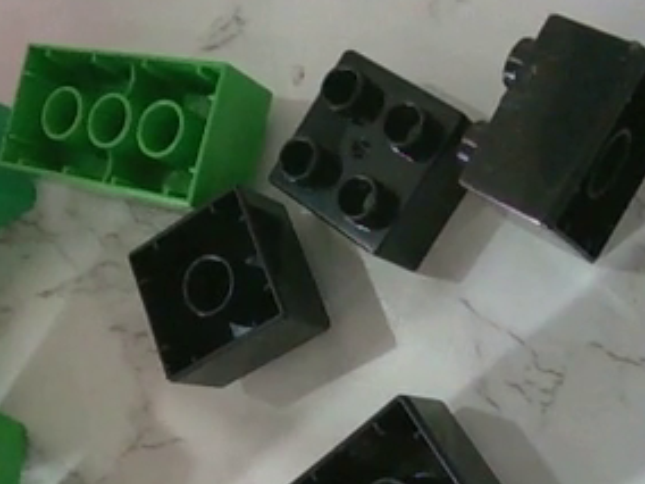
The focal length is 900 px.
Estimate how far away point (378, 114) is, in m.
0.176
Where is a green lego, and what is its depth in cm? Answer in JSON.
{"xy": [166, 130], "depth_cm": 20.4}
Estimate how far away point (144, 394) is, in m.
0.220
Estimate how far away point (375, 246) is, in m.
0.172
